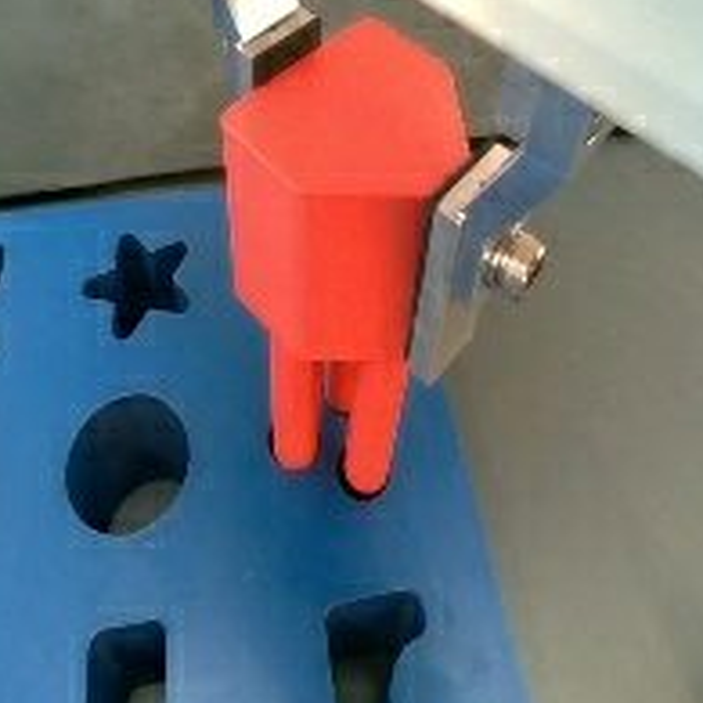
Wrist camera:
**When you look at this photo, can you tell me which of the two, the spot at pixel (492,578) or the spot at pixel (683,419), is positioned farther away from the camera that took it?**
the spot at pixel (683,419)

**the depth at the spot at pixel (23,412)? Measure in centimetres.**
about 20.0 centimeters

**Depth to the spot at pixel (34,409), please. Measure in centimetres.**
about 20.1 centimeters

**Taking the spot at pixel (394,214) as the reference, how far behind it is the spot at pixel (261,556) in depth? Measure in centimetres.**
about 6.3 centimeters

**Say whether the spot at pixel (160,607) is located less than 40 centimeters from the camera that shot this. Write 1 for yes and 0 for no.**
1

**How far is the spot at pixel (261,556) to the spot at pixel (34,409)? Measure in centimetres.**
about 9.6 centimeters

